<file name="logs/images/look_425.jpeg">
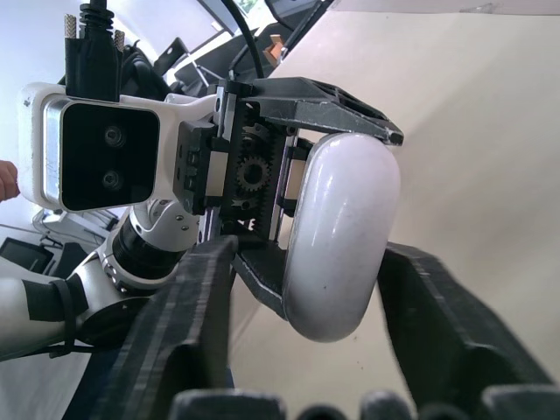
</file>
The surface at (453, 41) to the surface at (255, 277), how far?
12.6 inches
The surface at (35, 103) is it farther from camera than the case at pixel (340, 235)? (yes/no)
yes
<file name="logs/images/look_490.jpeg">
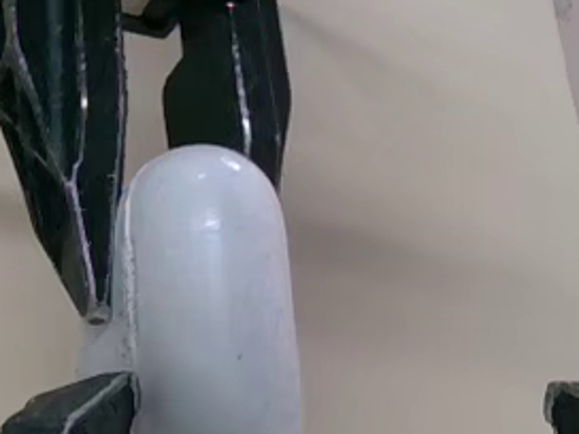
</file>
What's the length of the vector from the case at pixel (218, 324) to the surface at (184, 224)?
0.6 inches
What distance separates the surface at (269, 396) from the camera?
4.3 inches
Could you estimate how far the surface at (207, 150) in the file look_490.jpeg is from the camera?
4.9 inches
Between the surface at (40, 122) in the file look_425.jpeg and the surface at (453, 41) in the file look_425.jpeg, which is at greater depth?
the surface at (453, 41) in the file look_425.jpeg
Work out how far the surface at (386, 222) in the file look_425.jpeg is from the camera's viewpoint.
2.9 inches
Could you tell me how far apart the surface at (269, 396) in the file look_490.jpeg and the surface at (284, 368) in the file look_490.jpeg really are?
0.2 inches
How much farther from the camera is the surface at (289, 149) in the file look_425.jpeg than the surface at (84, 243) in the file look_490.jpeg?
1.0 inches
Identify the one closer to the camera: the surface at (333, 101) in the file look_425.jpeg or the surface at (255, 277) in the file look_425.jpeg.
the surface at (333, 101) in the file look_425.jpeg
